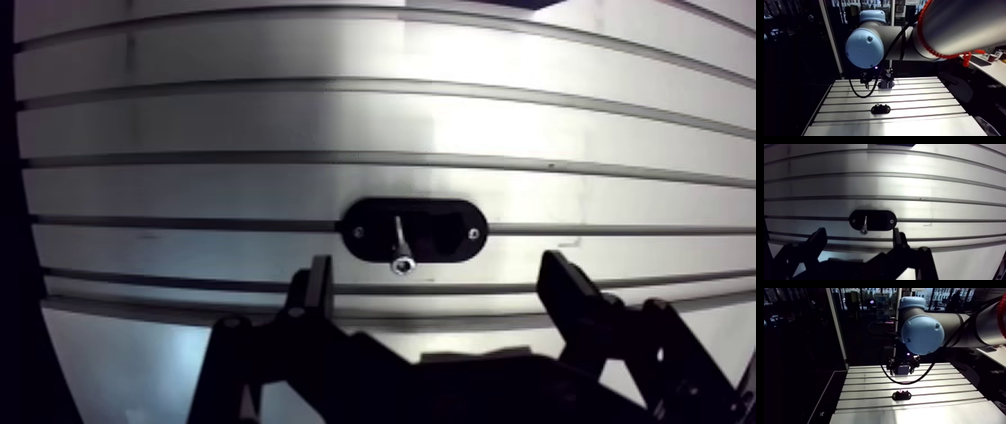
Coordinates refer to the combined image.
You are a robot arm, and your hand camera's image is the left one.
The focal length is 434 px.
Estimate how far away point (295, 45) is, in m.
0.269
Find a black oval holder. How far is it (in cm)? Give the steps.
Location: (439, 232)
Endpoints: (336, 228), (488, 232)
Apparent size = √((488 − 336)² + (232 − 228)²) = 152 px
Actual size ≈ 10.8 cm
Distance from the camera = focal length × actual size ÷ apparent size = 434 × 10.8 ÷ 152 = 30.8 cm
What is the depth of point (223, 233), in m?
0.308
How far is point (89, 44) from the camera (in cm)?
26.0
